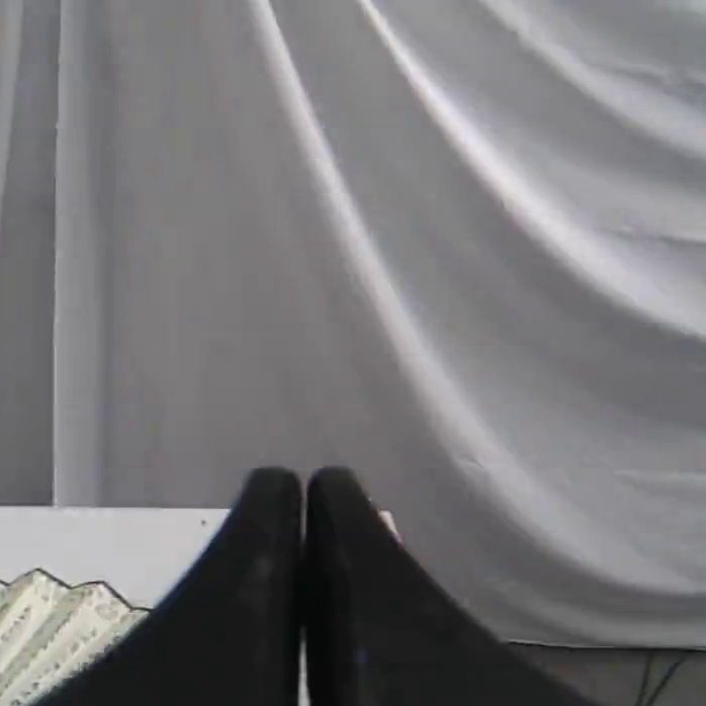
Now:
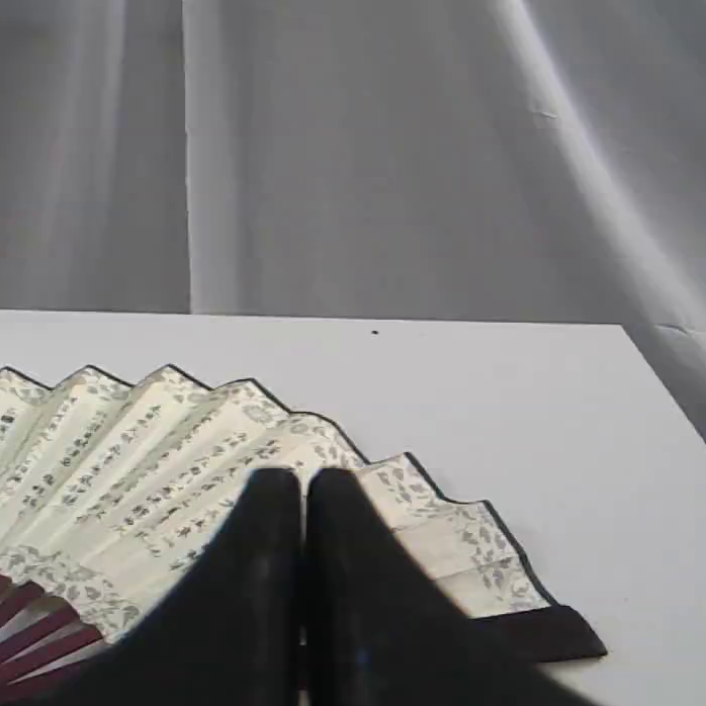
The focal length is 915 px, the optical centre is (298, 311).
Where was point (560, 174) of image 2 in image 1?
[377, 335]
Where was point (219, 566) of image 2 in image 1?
on the gripper
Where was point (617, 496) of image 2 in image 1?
hidden
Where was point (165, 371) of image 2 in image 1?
[35, 574]
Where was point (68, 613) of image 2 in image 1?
out of view
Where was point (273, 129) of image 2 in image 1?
[133, 292]
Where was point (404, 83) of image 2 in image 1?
[247, 257]
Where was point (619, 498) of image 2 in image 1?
hidden
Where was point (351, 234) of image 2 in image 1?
[201, 381]
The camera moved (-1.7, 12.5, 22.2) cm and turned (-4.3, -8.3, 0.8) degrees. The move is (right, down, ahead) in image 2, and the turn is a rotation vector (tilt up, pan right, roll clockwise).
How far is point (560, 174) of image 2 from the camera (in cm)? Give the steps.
Match in image 1: (377, 335)
Lens distortion: small
Without the rotation = (377, 335) rotated by (4.3, 8.3, -0.8) degrees = (513, 264)
Shift in y = 264 - 174 = 90 px
Pixels from centre = 264 - 311 = -47 px
Depth = (focal length * move down - pixels from centre * move ahead) / shift = (915 * 12.5 - (-47) * 22.2) / 90 = (11437.5 - (-1043.4)) / 90 = 12480.9 / 90 = 138.7 cm
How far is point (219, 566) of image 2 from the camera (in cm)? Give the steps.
Match in image 1: it moves with the camera, so can't triangulate
Depth ≈ 8.8 cm
